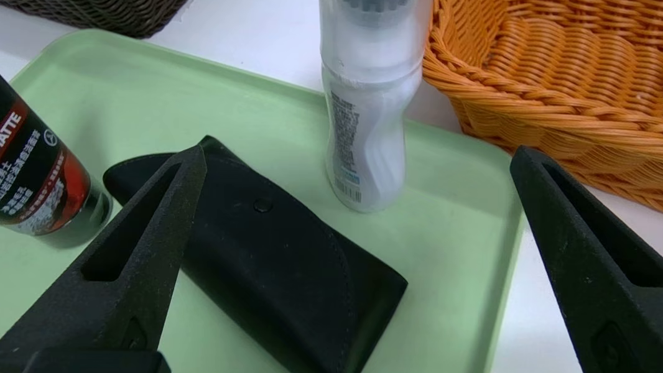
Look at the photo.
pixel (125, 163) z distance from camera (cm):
23.0
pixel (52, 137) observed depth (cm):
21.5
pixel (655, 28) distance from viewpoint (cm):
28.4
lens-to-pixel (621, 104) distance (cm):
26.8
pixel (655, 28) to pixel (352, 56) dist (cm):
27.0
